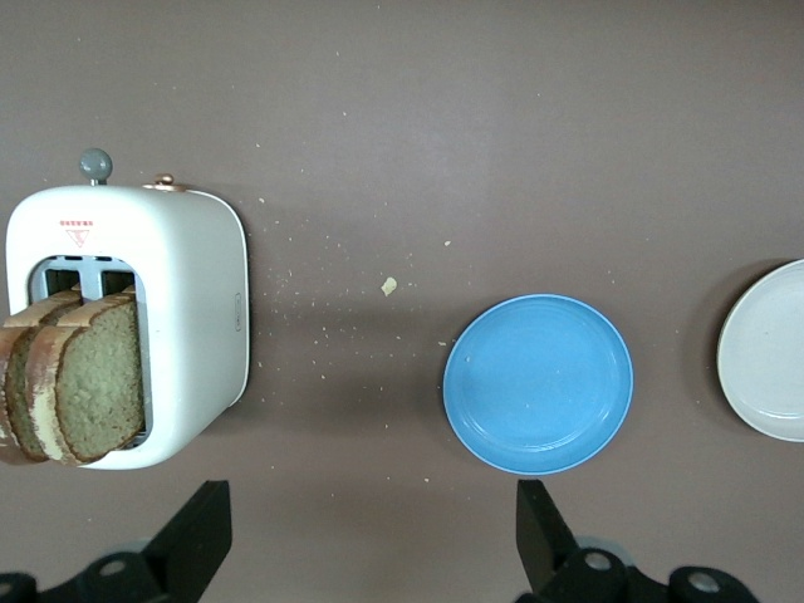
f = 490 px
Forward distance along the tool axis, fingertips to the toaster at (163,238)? 20.0 centimeters along the approach axis.
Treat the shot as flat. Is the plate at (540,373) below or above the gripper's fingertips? In the shot, the plate at (540,373) is above the gripper's fingertips.
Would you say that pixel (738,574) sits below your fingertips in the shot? Yes.
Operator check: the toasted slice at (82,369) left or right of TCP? Should be left.
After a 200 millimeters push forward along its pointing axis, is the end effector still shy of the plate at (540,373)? yes
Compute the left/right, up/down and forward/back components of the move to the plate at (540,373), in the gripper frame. The TCP reaches the plate at (540,373) after a tool-frame translation of 15.5 centimeters to the right, 4.2 centimeters down and 36.0 centimeters forward.
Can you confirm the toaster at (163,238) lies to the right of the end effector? no
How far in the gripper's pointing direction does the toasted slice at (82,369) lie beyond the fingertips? Approximately 15.6 centimeters.
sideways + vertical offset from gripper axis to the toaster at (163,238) It's 16.8 centimeters to the left and 9.5 centimeters up in the gripper's frame.
